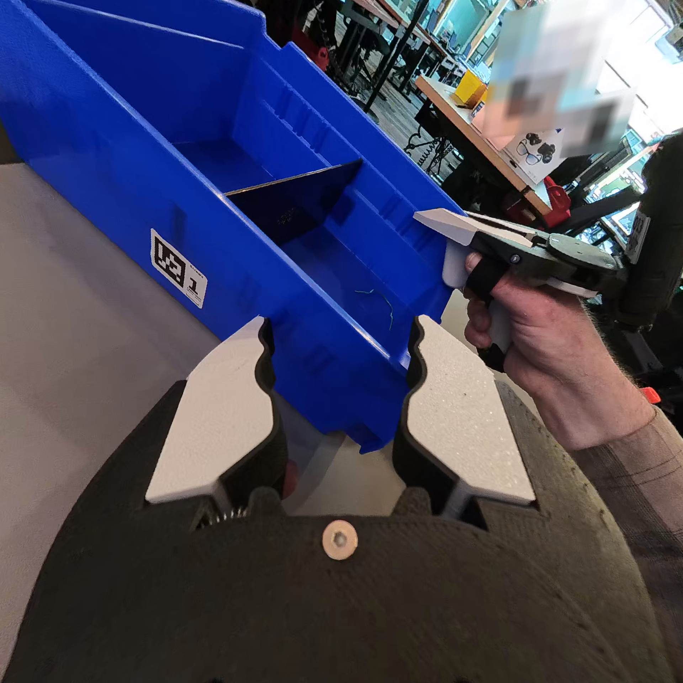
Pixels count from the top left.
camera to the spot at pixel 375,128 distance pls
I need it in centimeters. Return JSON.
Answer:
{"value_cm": 25.0}
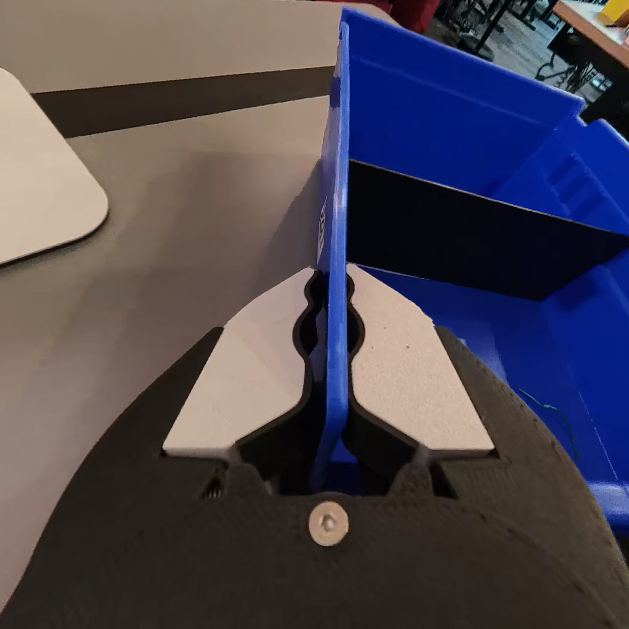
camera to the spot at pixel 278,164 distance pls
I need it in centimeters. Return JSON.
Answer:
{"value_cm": 27.4}
